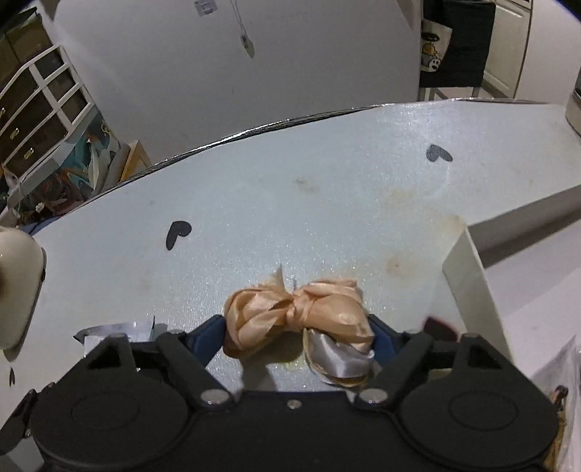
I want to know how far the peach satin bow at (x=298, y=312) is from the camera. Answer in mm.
133 mm.

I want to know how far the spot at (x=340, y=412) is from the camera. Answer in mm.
51 mm.

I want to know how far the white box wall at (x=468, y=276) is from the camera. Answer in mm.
134 mm.

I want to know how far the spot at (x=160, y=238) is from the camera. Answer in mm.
234 mm.

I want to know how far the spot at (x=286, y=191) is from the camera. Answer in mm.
232 mm.

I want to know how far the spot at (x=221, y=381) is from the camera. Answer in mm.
163 mm.

